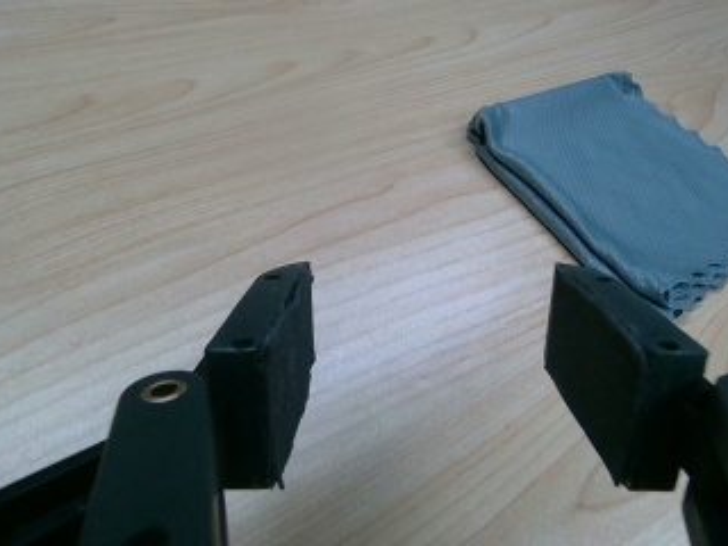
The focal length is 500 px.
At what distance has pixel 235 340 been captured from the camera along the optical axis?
73 mm

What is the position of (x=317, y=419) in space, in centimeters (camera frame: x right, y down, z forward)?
(-1.3, 4.1, 13.9)

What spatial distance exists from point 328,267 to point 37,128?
0.13 m

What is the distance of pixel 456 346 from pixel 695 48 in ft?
1.00

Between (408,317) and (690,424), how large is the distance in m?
0.10

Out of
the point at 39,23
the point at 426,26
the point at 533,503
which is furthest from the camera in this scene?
the point at 426,26

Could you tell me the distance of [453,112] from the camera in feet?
0.78

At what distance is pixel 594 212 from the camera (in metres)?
0.20

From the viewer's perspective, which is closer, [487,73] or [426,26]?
[487,73]

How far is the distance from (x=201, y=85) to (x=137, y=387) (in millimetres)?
191

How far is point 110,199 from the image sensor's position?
0.18 m

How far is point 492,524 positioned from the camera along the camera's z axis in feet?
0.42

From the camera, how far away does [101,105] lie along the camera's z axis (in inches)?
8.21

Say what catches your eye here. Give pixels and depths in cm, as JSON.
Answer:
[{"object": "cloth", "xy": [631, 180], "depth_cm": 21.7}]

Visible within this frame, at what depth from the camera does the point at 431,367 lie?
153mm

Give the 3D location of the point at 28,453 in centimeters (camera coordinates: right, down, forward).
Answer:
(-8.3, 4.5, 12.6)

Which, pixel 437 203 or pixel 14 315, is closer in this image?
pixel 14 315

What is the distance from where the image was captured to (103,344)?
0.14m
